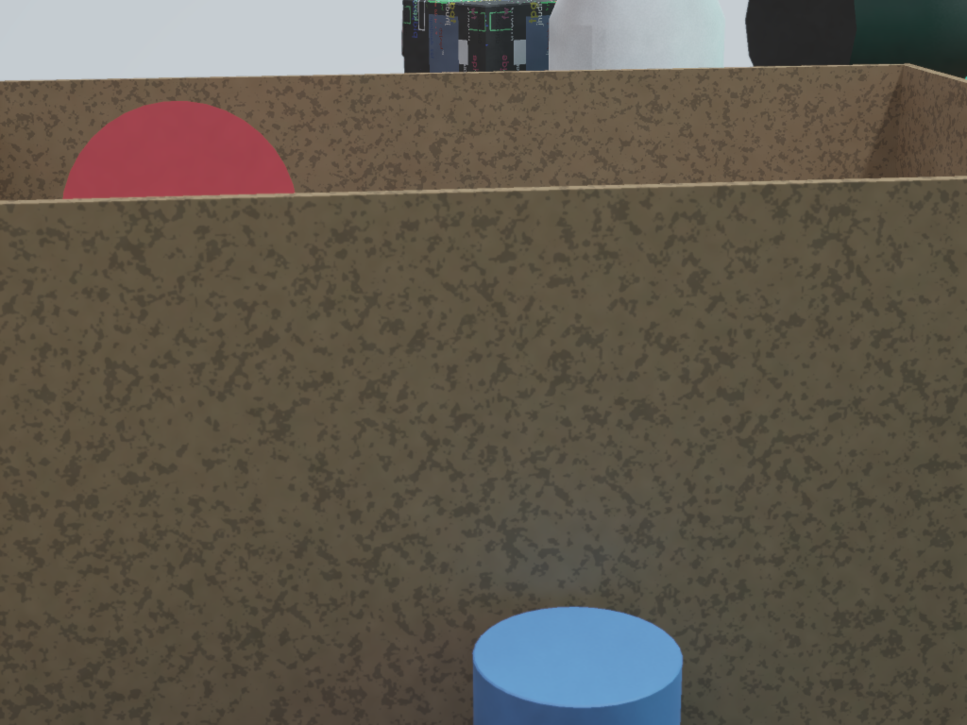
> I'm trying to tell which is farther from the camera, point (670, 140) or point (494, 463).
Point (670, 140).
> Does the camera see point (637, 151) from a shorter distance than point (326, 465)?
nope
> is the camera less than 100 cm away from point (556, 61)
yep
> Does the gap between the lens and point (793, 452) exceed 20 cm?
yep
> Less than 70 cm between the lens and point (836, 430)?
yep
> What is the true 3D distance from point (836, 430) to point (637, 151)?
Close to 25.8 cm.
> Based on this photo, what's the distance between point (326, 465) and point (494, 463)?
Somewhere around 4.2 cm.
